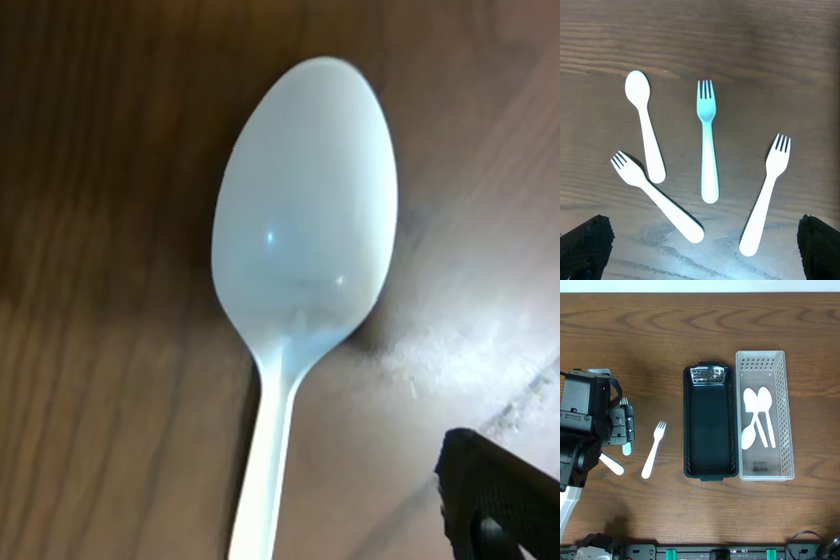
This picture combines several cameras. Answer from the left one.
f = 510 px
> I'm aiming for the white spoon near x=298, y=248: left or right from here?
Right
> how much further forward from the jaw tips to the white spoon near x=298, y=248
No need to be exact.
3 cm
